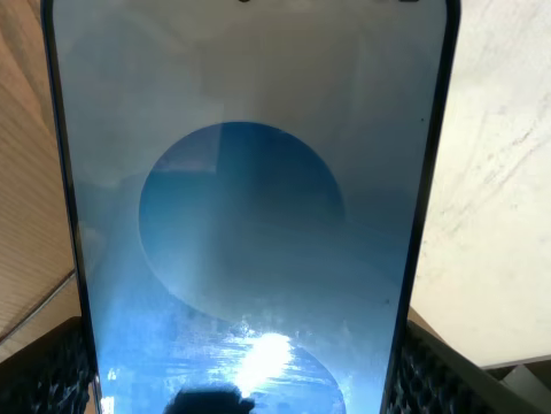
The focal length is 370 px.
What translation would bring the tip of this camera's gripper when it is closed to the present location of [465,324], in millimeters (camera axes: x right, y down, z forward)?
(360, 185, 624)

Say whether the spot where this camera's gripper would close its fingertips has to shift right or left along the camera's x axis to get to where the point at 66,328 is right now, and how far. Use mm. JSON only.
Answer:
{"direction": "left", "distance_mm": 39}

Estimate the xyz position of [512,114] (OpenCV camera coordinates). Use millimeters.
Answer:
(232, -91, 383)

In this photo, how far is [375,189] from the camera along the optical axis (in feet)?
0.260

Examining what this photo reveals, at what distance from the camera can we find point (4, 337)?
32.0 cm

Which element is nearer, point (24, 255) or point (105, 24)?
point (105, 24)

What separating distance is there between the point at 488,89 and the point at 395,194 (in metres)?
0.377

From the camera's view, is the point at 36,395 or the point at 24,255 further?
the point at 24,255

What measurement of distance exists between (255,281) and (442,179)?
505 millimetres

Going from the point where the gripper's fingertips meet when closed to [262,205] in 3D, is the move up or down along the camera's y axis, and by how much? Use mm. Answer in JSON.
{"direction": "up", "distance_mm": 34}

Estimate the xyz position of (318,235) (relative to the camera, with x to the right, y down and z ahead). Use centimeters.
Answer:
(0.9, 0.6, 8.1)

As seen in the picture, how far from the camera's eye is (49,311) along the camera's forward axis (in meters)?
0.338

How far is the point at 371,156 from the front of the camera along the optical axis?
0.077 meters

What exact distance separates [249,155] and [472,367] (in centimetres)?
5.8

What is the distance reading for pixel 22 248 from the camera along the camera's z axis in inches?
10.22

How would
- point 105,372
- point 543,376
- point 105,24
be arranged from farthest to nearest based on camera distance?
point 543,376, point 105,372, point 105,24

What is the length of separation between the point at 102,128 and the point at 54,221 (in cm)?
23.0

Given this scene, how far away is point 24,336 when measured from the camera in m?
0.339

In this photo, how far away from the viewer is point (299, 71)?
0.071 m

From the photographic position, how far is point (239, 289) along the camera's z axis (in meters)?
0.084

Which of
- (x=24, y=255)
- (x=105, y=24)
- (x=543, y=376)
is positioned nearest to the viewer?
(x=105, y=24)

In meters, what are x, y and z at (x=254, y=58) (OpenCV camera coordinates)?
(-0.004, -0.028, 0.069)

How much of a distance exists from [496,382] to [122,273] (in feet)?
0.249

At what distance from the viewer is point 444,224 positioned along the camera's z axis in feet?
1.924

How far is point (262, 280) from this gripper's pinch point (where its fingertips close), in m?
0.021

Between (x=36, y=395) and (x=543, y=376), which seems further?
(x=543, y=376)
